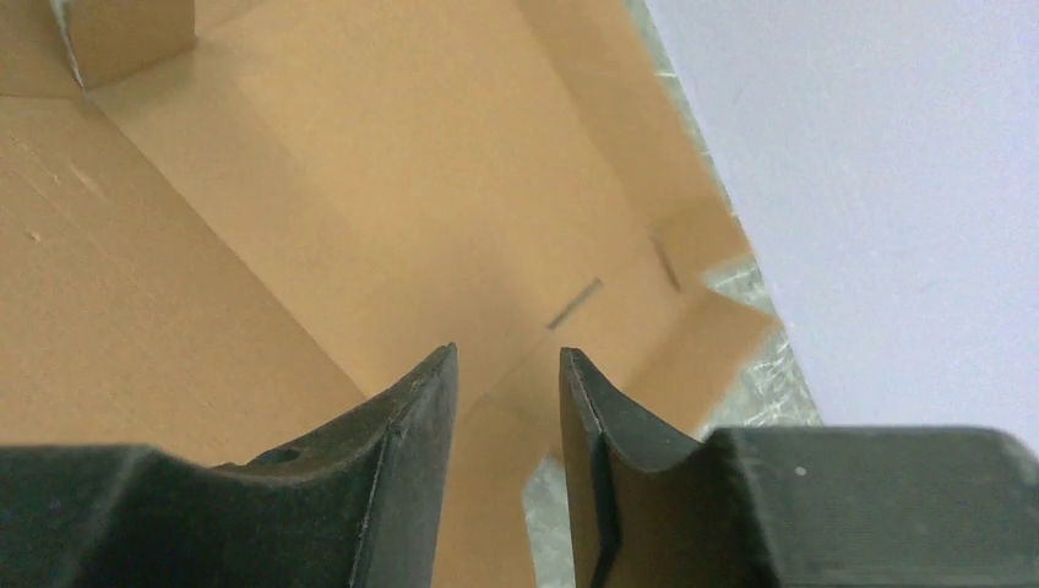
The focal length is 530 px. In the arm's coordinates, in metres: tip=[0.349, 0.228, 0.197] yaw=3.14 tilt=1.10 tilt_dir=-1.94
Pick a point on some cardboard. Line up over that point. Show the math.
Cardboard: pixel (391, 178)
Spot straight below the gripper: (333, 355)
Offset right in the image ≈ 0.030 m
Offset up in the image ≈ 0.109 m
Image right, in the arm's axes = (cos(yaw), sin(yaw)) = (cos(3.14), sin(3.14)) = (-1.000, 0.002)
Image up, in the arm's axes = (-sin(yaw), cos(yaw)) = (-0.002, -1.000)
Move = offset right * image right + offset up * image up = 0.030 * (-1.000, 0.002) + 0.109 * (-0.002, -1.000) = (-0.030, -0.109) m
Goal = tip + move = (0.349, 0.228) + (-0.030, -0.109) = (0.319, 0.119) m
Distance to move = sqrt((-0.030)^2 + (-0.109)^2) = 0.113 m
Already lined up (within 0.02 m)? 0.113 >= 0.02, so no
